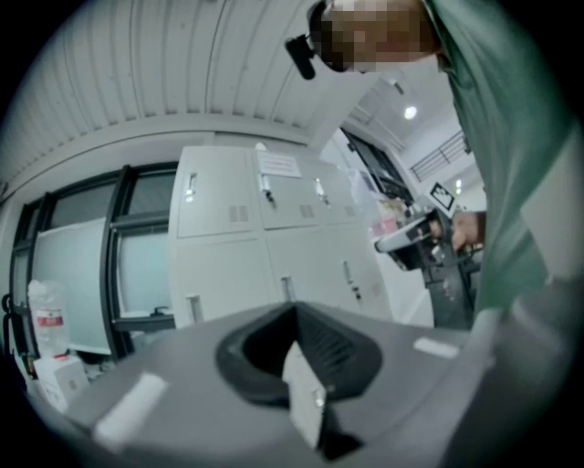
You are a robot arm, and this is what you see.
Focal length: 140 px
### Need depth of the lockers @ (273, 239) from the camera. Roughly is fine. (Use "None" if it's out of view.)
approx. 484mm

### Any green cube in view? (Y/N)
N

### What distance separates the point at (235, 269) from the camera? Roughly is fine.
approx. 399mm

